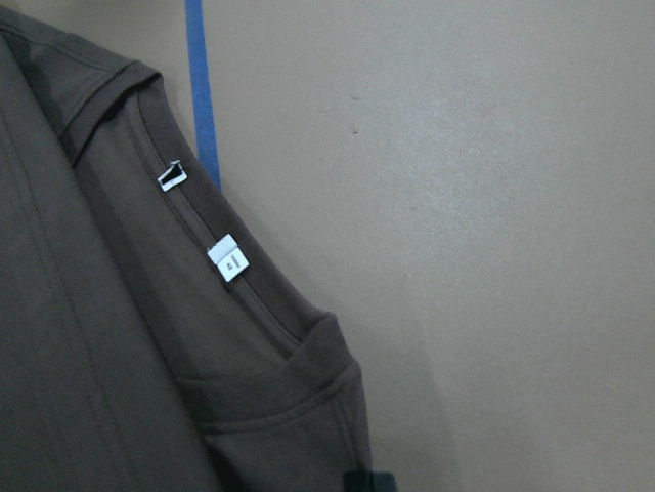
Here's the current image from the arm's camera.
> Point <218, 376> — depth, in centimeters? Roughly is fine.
About 19 cm.
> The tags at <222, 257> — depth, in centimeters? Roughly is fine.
About 21 cm.
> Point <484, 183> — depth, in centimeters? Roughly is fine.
About 22 cm.
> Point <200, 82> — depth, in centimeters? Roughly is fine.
About 26 cm.
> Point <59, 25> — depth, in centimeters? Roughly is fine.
About 29 cm.
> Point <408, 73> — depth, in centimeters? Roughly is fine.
About 25 cm.
